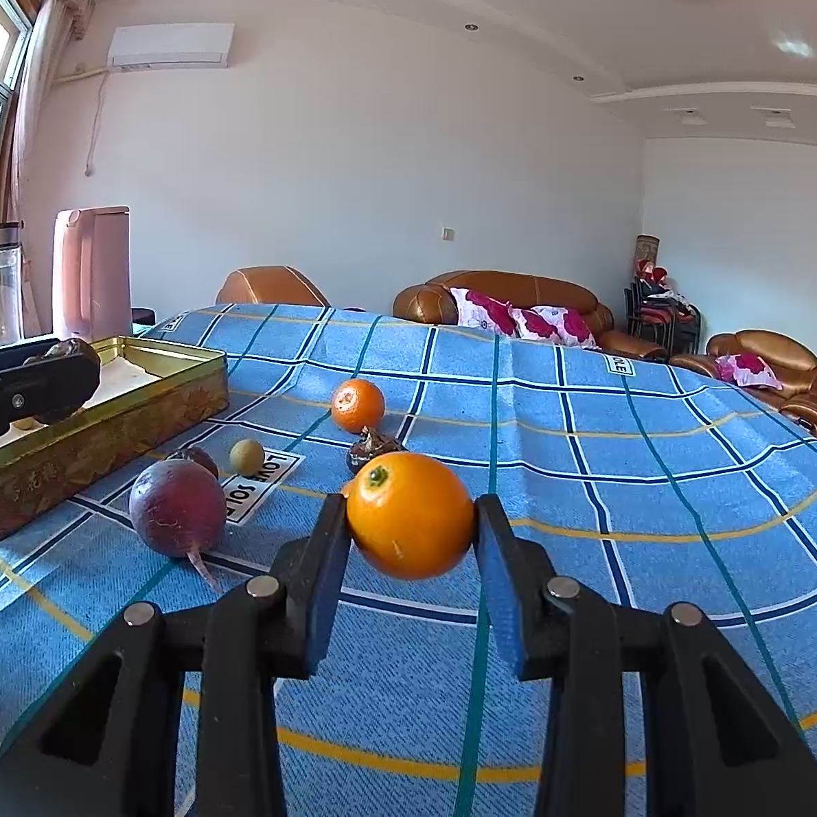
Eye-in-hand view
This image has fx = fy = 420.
distance camera to the orange at pixel <409, 508> = 9.8 cm
closer one (the small yellowish-brown fruit at pixel <245, 458>, the pink kettle at pixel <93, 309>) = The small yellowish-brown fruit
the orange at pixel <409, 508> aperture needed = 3.2 cm
